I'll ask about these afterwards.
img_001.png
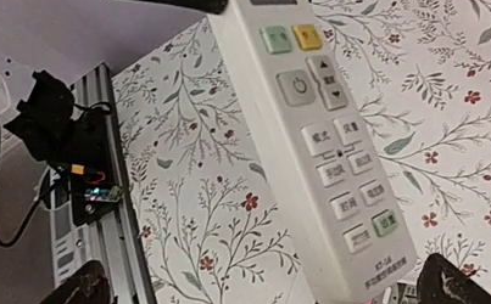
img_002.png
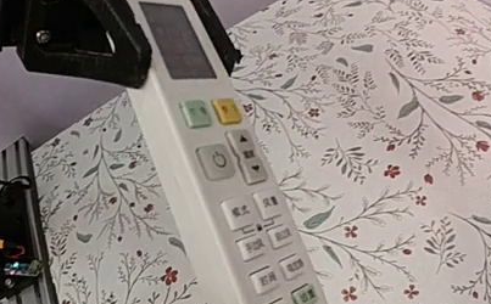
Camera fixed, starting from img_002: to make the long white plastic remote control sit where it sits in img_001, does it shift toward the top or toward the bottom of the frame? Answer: toward the top
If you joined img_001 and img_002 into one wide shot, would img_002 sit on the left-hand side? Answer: no
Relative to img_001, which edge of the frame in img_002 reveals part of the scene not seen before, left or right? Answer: right
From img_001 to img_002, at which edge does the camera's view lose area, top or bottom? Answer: bottom
